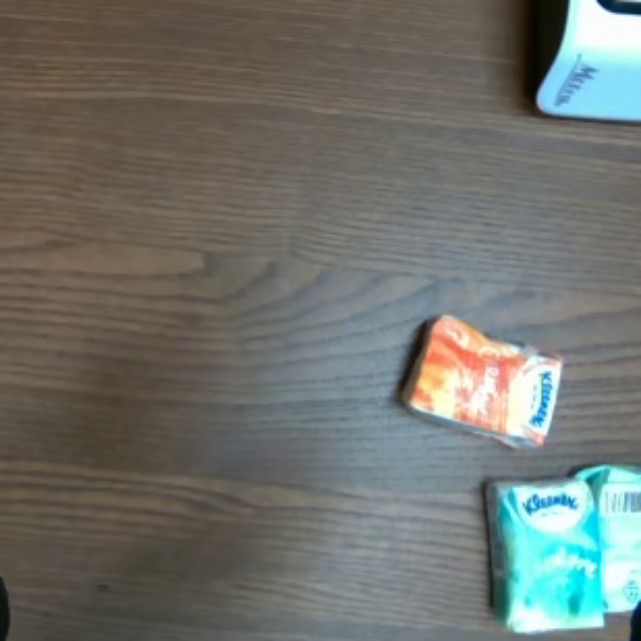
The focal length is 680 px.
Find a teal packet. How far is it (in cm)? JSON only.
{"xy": [540, 513], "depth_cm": 34.6}
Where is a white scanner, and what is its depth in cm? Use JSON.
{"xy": [635, 42], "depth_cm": 33.5}
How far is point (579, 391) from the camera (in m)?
0.38
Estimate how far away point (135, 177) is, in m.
0.38
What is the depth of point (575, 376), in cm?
38.2
